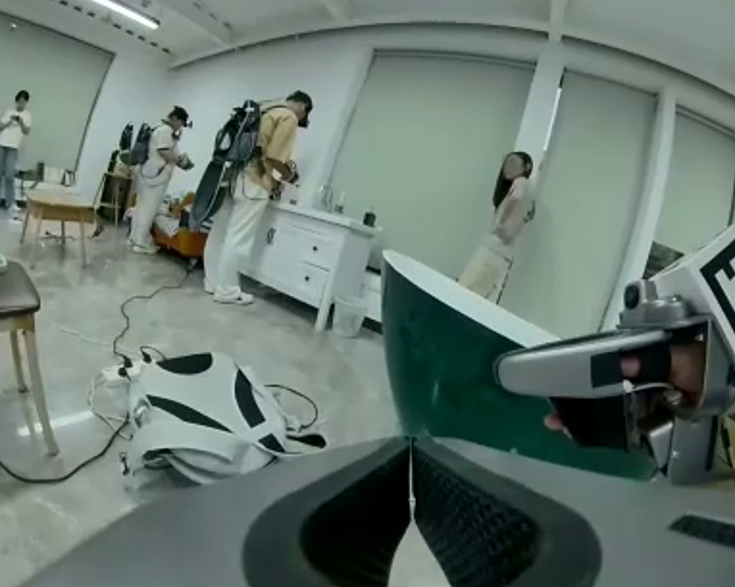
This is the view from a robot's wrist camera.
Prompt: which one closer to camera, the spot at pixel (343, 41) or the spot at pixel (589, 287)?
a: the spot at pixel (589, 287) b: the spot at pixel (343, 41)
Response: a

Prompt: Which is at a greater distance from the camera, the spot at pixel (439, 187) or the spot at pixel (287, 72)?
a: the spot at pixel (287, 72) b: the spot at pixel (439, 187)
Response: a

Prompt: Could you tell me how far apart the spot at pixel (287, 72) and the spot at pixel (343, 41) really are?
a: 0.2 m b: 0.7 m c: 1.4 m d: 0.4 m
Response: b

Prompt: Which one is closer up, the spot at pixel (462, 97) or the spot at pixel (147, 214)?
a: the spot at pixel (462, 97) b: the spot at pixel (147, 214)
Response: a

